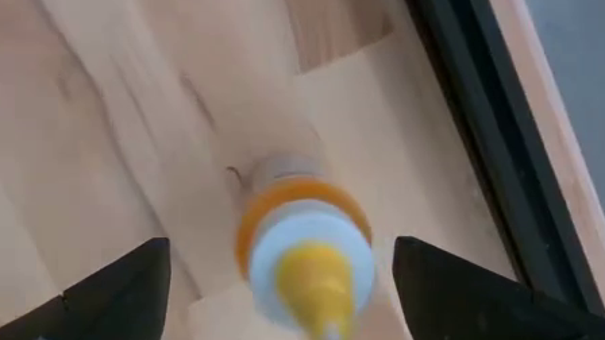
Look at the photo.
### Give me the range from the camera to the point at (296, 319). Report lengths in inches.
3 inches.

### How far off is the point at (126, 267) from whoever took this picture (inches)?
3 inches.

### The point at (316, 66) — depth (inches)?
7 inches.

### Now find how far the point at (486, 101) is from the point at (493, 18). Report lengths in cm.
3 centimeters.

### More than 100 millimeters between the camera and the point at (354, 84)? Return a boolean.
True

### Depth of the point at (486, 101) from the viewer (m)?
0.17 meters.

